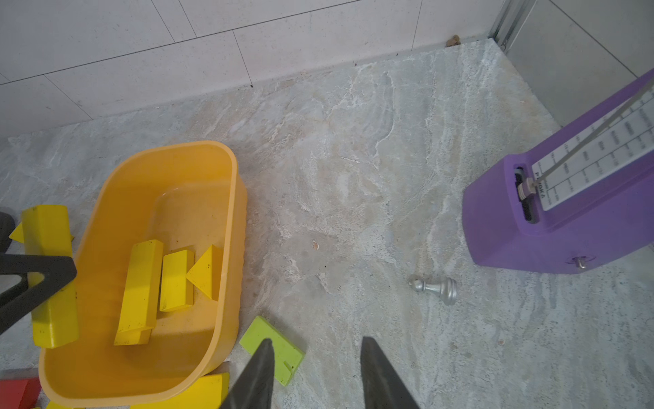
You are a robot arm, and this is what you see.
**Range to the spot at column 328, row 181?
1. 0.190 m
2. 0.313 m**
2.

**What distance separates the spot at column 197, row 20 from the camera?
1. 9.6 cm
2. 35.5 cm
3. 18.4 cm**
2.

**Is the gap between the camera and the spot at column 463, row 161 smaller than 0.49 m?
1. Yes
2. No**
1.

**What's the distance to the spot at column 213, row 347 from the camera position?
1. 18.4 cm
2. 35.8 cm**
1.

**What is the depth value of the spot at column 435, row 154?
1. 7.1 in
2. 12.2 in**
2.

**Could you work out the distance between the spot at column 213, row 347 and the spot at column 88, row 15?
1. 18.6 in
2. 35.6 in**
1.

